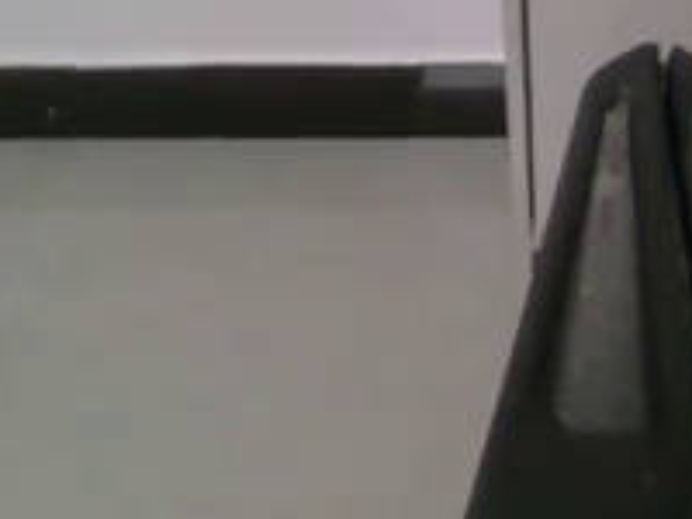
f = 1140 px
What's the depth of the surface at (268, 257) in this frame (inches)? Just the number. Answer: 30.0
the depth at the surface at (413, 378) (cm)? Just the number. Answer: 68.6
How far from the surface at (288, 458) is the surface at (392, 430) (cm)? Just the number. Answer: 5.9
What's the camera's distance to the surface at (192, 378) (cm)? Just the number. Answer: 70.7
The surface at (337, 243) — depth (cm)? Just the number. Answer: 75.9
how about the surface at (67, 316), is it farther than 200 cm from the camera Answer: No.
